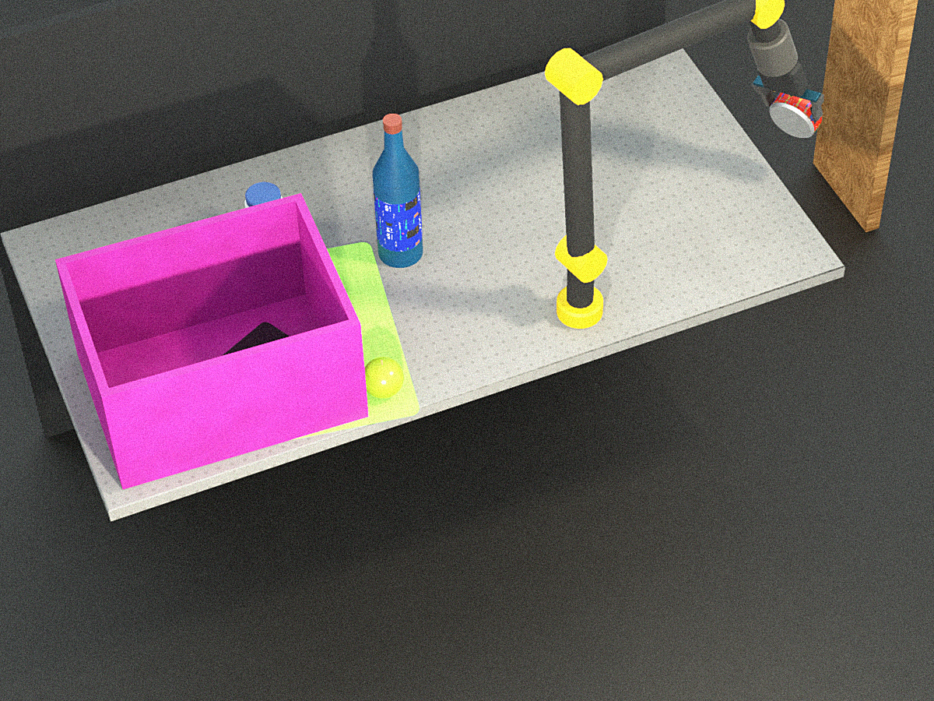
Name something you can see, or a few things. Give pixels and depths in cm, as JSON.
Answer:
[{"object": "bottle", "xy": [397, 200], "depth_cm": 354.2}]

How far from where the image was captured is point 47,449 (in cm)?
420.3

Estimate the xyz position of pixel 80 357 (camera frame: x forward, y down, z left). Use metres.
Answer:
(3.470, 0.011, 0.615)

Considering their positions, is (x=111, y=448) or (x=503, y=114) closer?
(x=111, y=448)

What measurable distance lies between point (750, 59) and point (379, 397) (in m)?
1.804

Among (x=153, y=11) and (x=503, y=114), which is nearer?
(x=153, y=11)

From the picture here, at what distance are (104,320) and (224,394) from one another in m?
0.322

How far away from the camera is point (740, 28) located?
4.978 meters

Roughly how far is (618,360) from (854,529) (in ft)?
1.951

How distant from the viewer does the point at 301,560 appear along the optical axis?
4.017 meters

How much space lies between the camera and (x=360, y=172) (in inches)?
150.24

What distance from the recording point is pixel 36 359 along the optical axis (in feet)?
13.322

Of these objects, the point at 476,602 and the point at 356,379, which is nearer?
the point at 356,379

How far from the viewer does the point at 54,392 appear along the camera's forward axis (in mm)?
4143

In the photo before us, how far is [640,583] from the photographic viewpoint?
13.012 ft

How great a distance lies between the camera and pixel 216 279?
3519mm

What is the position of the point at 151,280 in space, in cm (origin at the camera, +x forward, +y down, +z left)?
(346.8, -11.2, 50.2)

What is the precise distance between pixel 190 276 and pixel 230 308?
112mm
